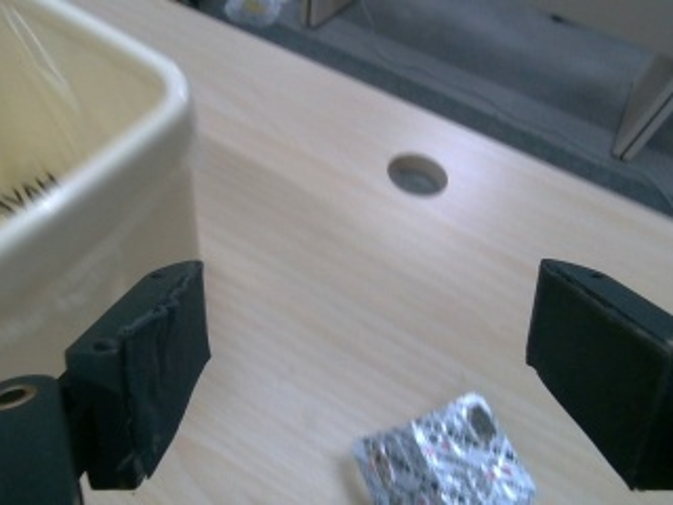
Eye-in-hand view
Check which of the spot at pixel x=560, y=163 and the silver foil blister pack is farther from the camera. Answer: The spot at pixel x=560, y=163.
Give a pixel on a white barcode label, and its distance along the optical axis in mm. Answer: This image doesn't seem to have a white barcode label in it.
Of the spot at pixel x=486, y=310 and the spot at pixel x=19, y=232, which one is farther from the camera? Answer: The spot at pixel x=486, y=310.
